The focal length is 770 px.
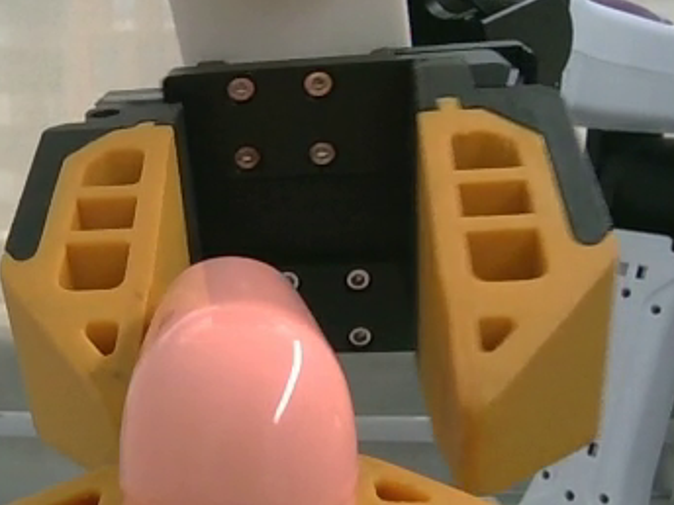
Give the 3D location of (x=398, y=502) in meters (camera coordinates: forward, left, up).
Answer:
(0.082, -0.006, -0.026)

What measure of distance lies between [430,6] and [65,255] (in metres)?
0.171

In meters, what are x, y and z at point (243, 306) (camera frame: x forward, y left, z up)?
(0.068, 0.008, -0.005)

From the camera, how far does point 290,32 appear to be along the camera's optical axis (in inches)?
6.55

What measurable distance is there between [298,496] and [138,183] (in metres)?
0.080

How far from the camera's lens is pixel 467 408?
9.5cm

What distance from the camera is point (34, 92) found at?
731 mm

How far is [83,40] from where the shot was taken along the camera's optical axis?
727 millimetres

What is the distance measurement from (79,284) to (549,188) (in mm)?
75

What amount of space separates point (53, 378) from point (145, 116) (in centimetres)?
6.3

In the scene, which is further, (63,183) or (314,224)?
(314,224)

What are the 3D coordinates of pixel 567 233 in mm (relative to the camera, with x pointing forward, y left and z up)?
(116, -32, 3)

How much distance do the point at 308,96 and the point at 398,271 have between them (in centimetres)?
4.4

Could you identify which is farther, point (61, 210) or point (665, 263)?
point (665, 263)

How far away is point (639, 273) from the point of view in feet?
1.519

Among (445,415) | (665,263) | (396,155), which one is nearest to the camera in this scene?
(445,415)

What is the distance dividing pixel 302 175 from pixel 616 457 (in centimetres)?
35.4

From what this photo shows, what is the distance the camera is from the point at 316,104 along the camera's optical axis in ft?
0.521

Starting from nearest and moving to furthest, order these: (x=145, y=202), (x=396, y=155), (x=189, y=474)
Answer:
(x=189, y=474)
(x=145, y=202)
(x=396, y=155)

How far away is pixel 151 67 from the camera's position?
2.436 feet

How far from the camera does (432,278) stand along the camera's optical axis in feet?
0.389

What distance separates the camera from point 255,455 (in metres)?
0.061

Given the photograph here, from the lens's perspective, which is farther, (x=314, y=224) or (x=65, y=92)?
(x=65, y=92)
